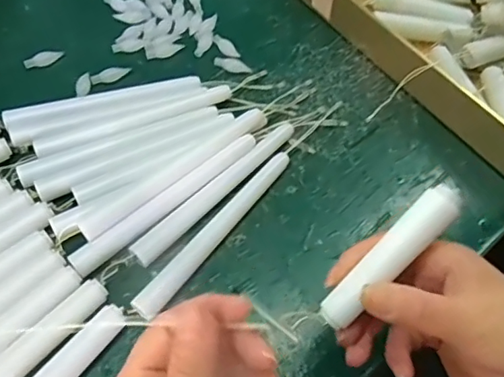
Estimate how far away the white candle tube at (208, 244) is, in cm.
35.6
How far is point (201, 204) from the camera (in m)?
0.364
